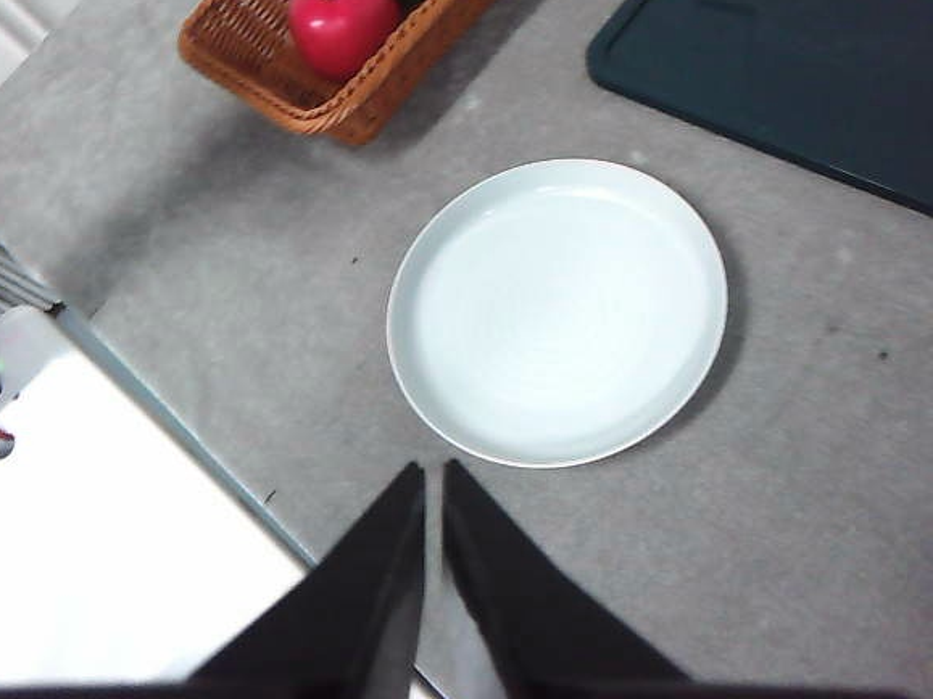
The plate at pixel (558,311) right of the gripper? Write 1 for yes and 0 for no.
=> 1
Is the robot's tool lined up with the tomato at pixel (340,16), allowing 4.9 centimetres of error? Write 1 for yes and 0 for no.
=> 0
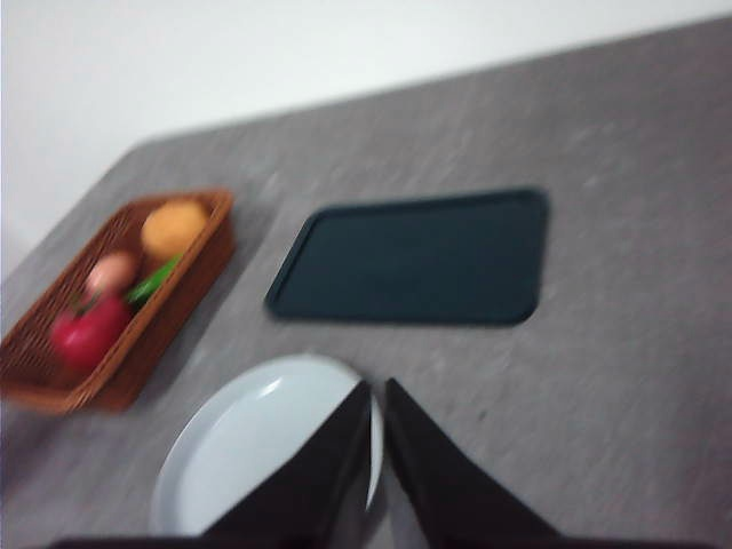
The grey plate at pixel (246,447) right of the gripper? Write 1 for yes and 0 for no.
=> 0
